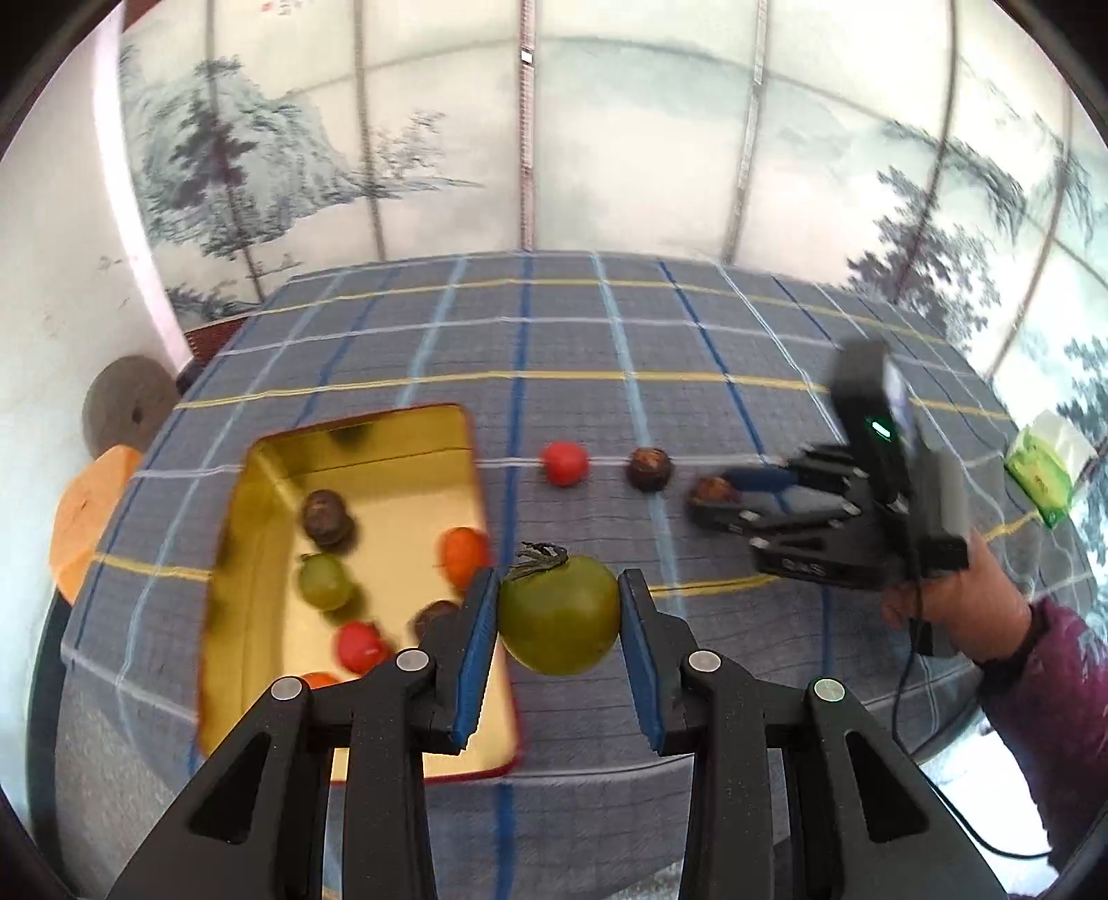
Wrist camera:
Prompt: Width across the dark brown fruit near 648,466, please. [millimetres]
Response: 34

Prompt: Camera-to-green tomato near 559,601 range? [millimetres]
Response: 106

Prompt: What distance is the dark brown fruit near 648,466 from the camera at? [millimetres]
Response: 297

